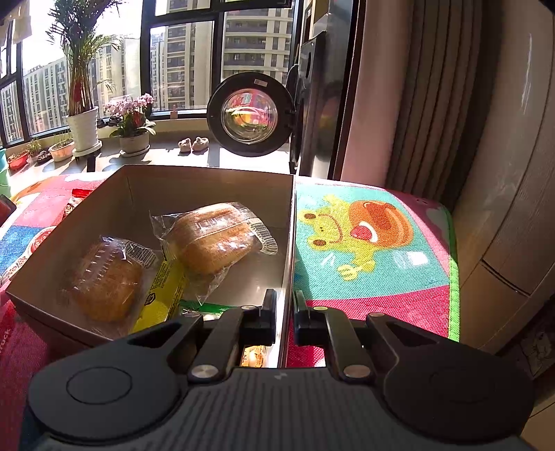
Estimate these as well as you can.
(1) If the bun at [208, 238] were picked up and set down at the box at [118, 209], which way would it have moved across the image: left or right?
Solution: left
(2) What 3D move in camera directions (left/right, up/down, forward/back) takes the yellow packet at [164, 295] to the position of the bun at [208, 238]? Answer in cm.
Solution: right by 3.0 cm / up by 4.1 cm / forward by 2.2 cm
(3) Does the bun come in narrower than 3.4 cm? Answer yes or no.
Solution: no
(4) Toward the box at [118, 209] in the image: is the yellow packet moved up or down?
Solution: up
